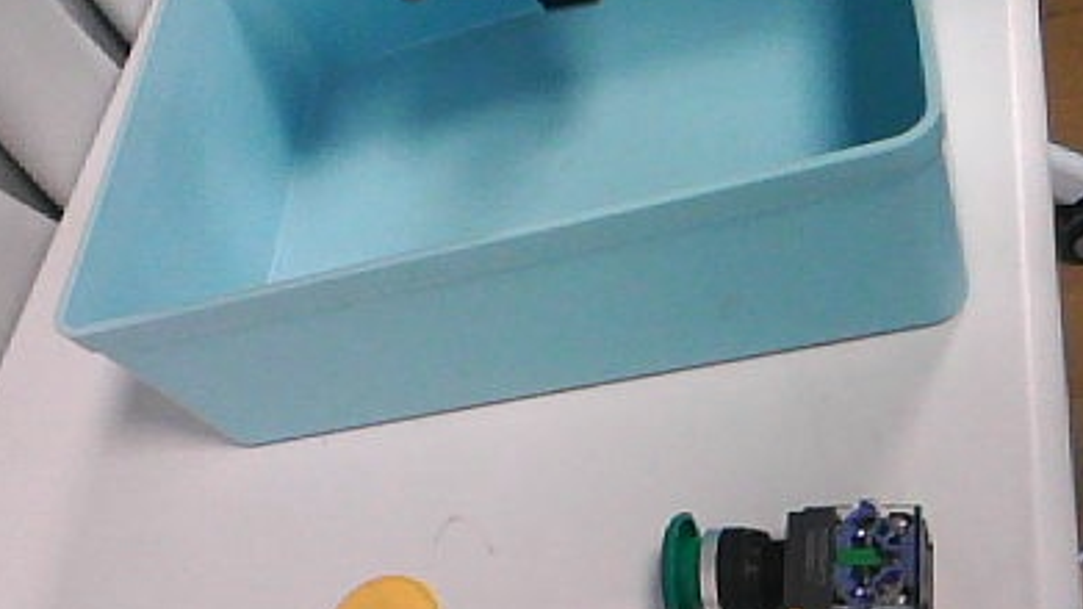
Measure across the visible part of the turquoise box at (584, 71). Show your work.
True size ≈ 31.4 cm
Edges: (111, 156), (921, 11)
Size in pixels = √((921 - 111)² + (156 - 11)²) = 823 px
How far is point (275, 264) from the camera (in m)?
0.592
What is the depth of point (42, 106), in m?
0.671
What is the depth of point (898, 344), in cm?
44.6
